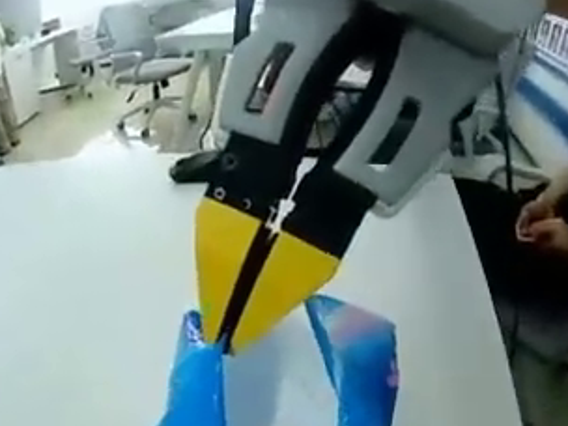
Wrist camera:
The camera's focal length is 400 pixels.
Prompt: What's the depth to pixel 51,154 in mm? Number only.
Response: 2516

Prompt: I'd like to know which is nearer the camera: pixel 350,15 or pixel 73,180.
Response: pixel 350,15

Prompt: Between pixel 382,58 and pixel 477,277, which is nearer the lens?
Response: pixel 382,58

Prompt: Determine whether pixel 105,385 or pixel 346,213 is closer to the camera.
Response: pixel 346,213

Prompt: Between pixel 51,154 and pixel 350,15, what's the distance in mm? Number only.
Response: 2993

